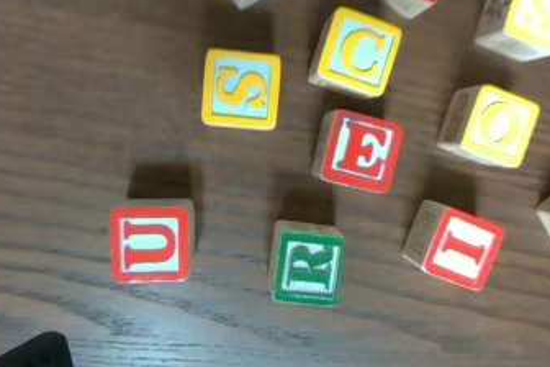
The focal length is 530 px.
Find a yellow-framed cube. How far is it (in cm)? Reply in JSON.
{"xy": [491, 118], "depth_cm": 23.1}
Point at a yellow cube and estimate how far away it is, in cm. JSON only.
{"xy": [357, 51], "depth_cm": 21.9}
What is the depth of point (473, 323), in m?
0.270
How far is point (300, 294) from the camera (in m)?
0.223
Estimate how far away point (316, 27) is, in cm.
24.5
